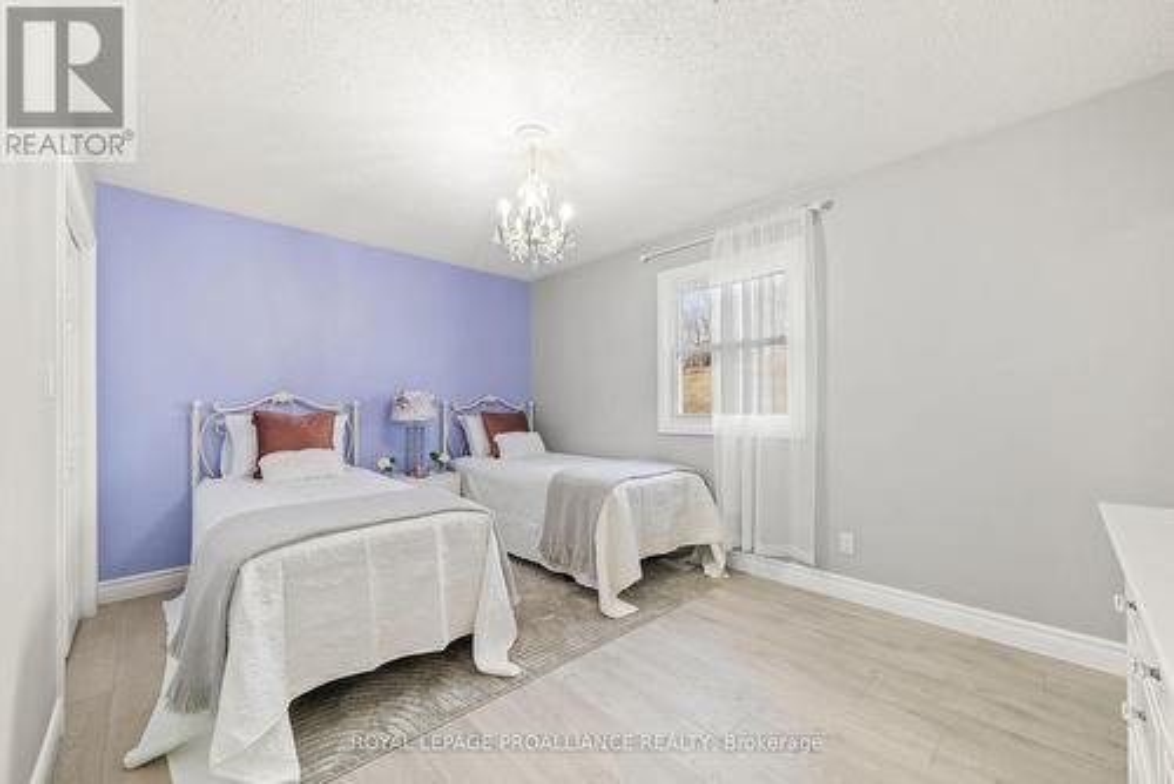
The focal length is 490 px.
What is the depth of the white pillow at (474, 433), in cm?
430.1
